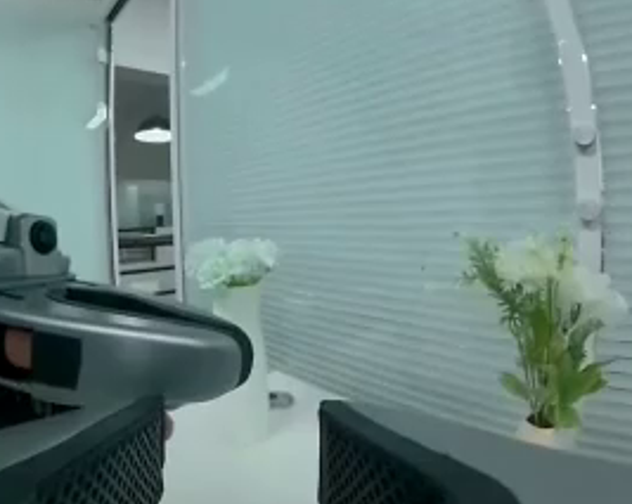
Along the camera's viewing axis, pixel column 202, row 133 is 42 inches out.
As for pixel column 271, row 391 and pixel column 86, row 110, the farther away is pixel column 86, row 110.
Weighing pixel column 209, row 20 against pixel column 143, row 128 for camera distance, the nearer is pixel column 209, row 20.
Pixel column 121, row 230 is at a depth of 73 inches.
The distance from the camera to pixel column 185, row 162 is 45 inches.
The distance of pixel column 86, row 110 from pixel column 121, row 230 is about 29 inches.
